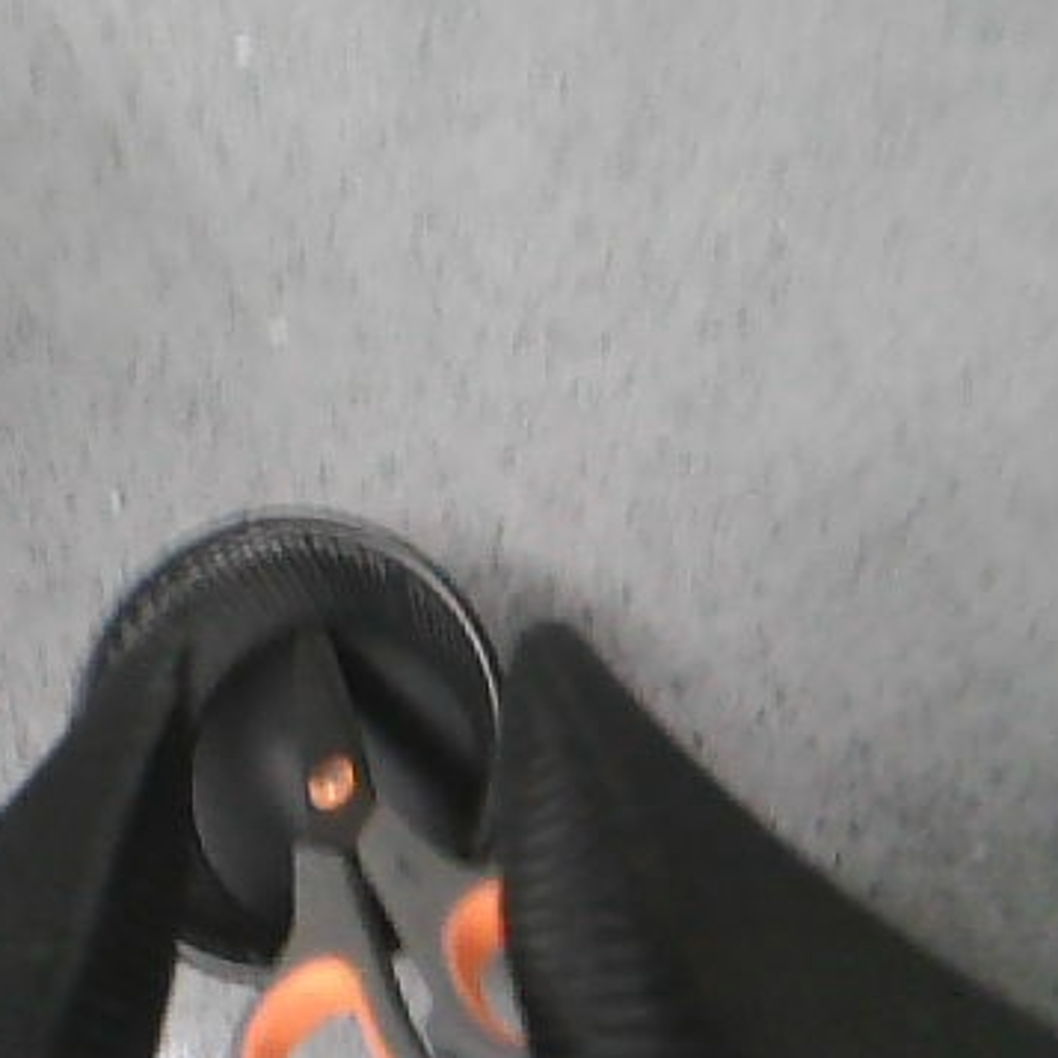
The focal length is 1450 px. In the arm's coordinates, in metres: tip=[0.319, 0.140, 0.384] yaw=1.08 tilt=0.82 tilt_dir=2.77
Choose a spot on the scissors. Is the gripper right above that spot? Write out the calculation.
Scissors: pixel (380, 896)
Where the gripper would land: (473, 907)
Offset right in the picture ~ -0.017 m
Offset up in the picture ~ 0.004 m
Picture right, in the arm's axes = (cos(yaw), sin(yaw)) = (cos(1.08), sin(1.08)) = (0.471, 0.882)
Picture up, in the arm's axes = (-sin(yaw), cos(yaw)) = (-0.882, 0.471)
Move = offset right * picture right + offset up * picture up = -0.017 * (0.471, 0.882) + 0.004 * (-0.882, 0.471) = (-0.012, -0.013) m
Goal = tip + move = (0.319, 0.140) + (-0.012, -0.013) = (0.307, 0.127) m
Length of the move = sqrt((-0.012)**2 + (-0.013)**2) = 0.018 m
Lined up (within 0.02 m)? 0.018 < 0.02, so yes
